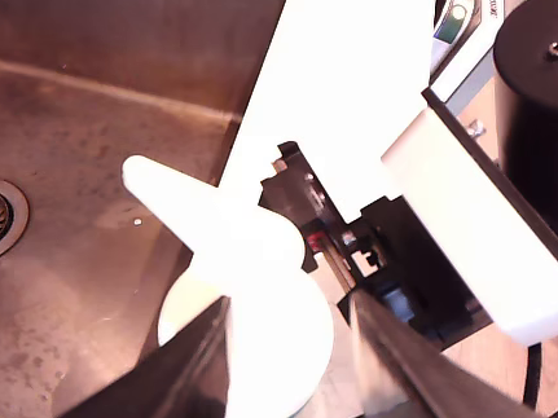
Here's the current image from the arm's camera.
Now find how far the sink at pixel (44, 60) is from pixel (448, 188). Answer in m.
~0.657 metres

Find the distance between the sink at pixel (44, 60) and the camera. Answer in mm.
~711 millimetres

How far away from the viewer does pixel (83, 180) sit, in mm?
~639 millimetres

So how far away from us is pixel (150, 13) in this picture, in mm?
~624 millimetres

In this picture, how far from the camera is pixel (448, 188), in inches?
~6.9 inches

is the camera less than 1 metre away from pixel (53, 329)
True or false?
True

